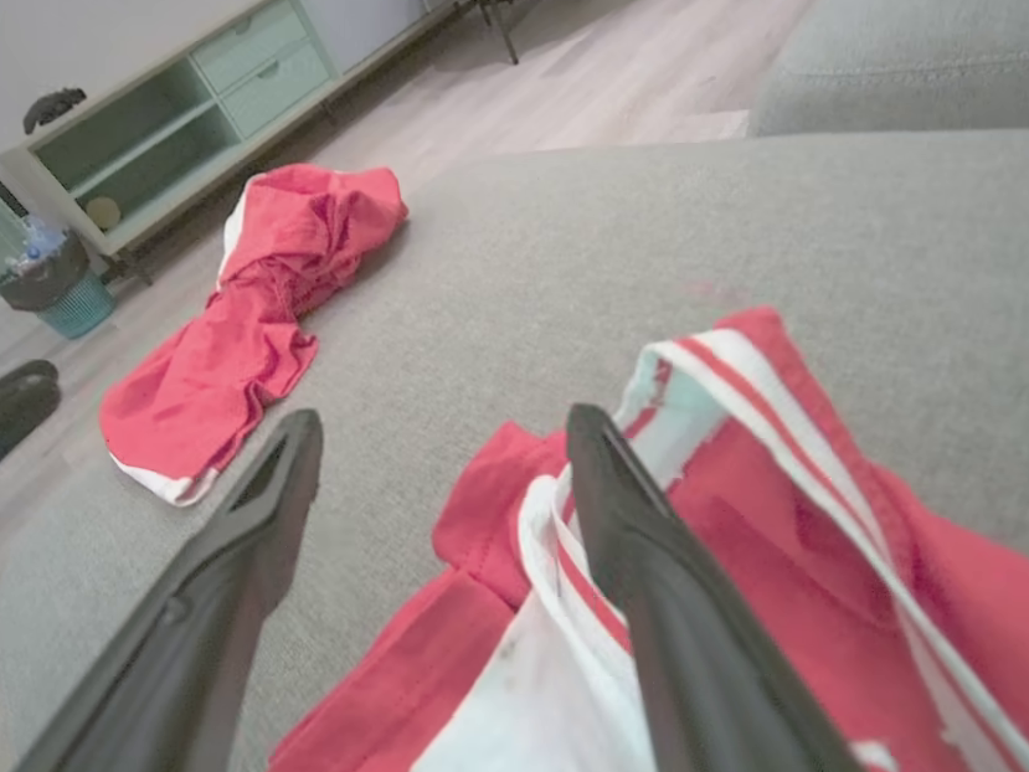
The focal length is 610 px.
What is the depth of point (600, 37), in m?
1.765
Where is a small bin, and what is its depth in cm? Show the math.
Pixel: (56, 289)
Opposite edges: (37, 264), (83, 334)
Size in the image = √((83 − 37)² + (334 − 264)²) = 84 px
Real size ≈ 22.7 cm
Distance from the camera = focal length × real size ÷ size in the image = 610 × 22.7 ÷ 84 = 164.8 cm
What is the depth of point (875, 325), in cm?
19.4
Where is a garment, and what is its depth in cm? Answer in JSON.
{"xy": [983, 668], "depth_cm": 10.0}
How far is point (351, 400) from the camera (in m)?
0.301
